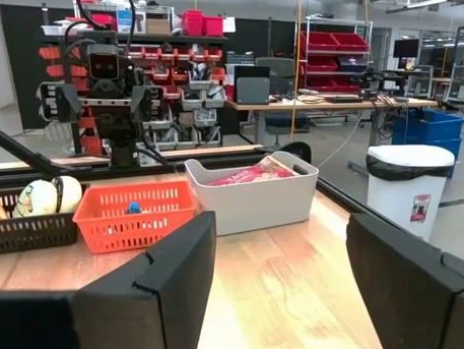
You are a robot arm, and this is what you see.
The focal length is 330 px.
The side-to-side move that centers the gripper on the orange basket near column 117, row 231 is seven inches left.
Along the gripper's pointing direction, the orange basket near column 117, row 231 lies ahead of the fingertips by ten inches.
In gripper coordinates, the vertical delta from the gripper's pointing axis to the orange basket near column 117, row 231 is six inches down.
